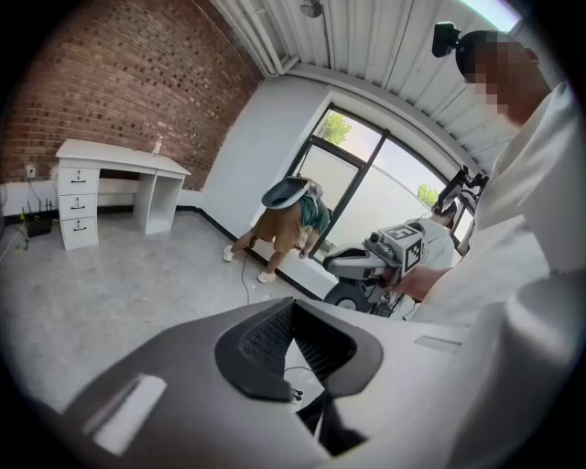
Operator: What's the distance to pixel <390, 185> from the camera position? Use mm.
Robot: Its depth is about 1627 millimeters.
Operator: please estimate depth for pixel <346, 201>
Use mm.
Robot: I'd estimate 1776 millimeters.
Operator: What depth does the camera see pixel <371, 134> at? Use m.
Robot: Depth: 1.618 meters.
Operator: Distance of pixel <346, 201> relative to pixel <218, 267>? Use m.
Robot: The distance is about 1.774 meters.
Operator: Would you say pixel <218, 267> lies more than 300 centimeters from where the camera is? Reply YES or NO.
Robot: NO
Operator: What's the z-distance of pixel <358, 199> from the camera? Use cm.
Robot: 174.4 centimeters or so.
